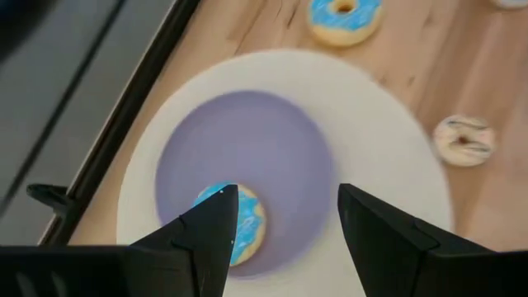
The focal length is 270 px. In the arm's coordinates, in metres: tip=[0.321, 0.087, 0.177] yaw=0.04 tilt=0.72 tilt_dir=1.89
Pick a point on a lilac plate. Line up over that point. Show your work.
Lilac plate: pixel (248, 148)
Going straight down, the gripper lands at: (317, 226)
Error right in the image ≈ -0.071 m
Error up in the image ≈ 0.085 m
Image right, in the arm's axes = (cos(yaw), sin(yaw)) = (cos(0.04), sin(0.04)) = (0.999, 0.040)
Image up, in the arm's axes = (-sin(yaw), cos(yaw)) = (-0.040, 0.999)
Move = error right × image right + error up × image up = -0.071 × (0.999, 0.040) + 0.085 × (-0.040, 0.999) = (-0.074, 0.082) m
New position = tip + move = (0.321, 0.087) + (-0.074, 0.082) = (0.247, 0.169) m
Distance to move = √((-0.074)² + 0.082²) = 0.110 m
Lined up already (within 0.02 m)? 0.110 ≥ 0.02, so no
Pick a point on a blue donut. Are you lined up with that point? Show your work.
Blue donut: pixel (248, 223)
Going straight down, the gripper lands at: (317, 226)
Error right in the image ≈ -0.062 m
Error up in the image ≈ 0.002 m
Image right, in the arm's axes = (cos(yaw), sin(yaw)) = (cos(0.04), sin(0.04)) = (0.999, 0.040)
Image up, in the arm's axes = (-sin(yaw), cos(yaw)) = (-0.040, 0.999)
Move = error right × image right + error up × image up = -0.062 × (0.999, 0.040) + 0.002 × (-0.040, 0.999) = (-0.062, 0.000) m
New position = tip + move = (0.321, 0.087) + (-0.062, 0.000) = (0.259, 0.087) m
Distance to move = √((-0.062)² + 0.000²) = 0.062 m
Lined up (within 0.02 m)? 0.062 ≥ 0.02, so no
